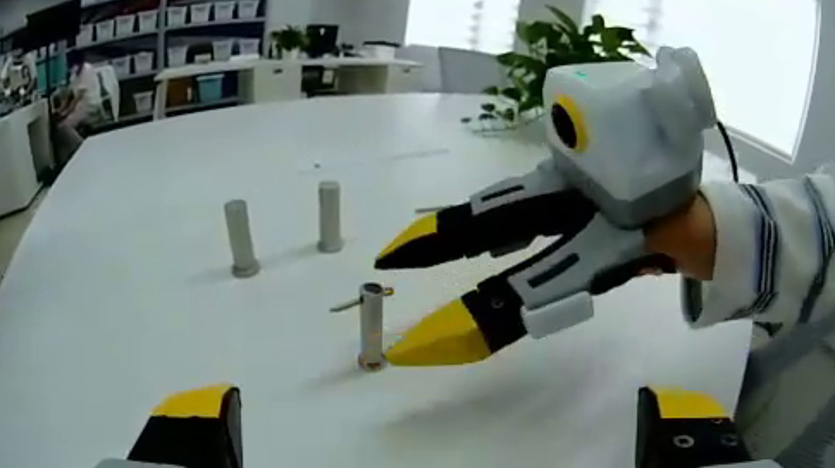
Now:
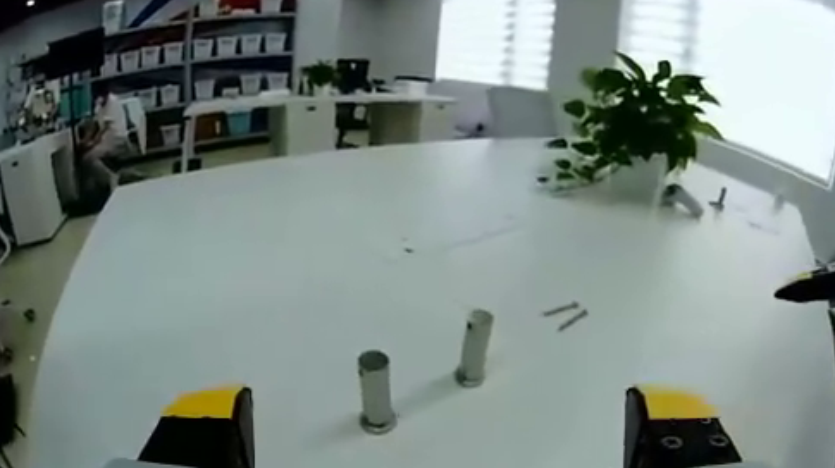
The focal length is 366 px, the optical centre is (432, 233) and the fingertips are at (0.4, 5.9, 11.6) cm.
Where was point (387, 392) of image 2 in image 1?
[249, 246]
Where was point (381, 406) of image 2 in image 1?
[245, 256]
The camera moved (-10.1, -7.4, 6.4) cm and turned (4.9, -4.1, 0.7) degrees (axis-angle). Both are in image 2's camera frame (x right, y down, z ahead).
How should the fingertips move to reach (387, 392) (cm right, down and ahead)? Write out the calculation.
Same point in image 1: (249, 246)
Lens distortion: too large to triangulate
Depth ≈ 22.0 cm
Right of the camera ≈ -3.0 cm
Down from the camera ≈ 10.3 cm
Offset = (right, down, depth) - fingertips = (-3.0, 10.3, 22.0) - (0.4, 5.9, 11.6) = (-3.4, 4.4, 10.4) cm
Between the fingers? no
